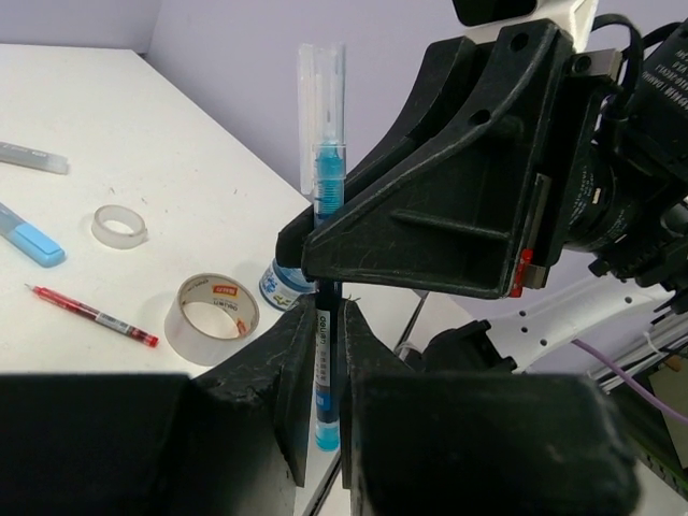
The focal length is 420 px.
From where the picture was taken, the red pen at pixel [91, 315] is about 15.1 inches away.
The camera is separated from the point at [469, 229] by 6.1 inches.
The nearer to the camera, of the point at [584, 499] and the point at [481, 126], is the point at [584, 499].
